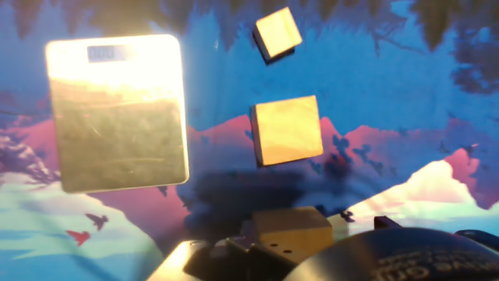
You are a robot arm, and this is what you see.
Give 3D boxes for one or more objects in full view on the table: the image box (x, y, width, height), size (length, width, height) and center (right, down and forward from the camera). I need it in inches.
1. silver digital scale: [46, 35, 143, 158]; [5.0, 4.1, 0.6]; [-4.3, -0.9, 11.9] in

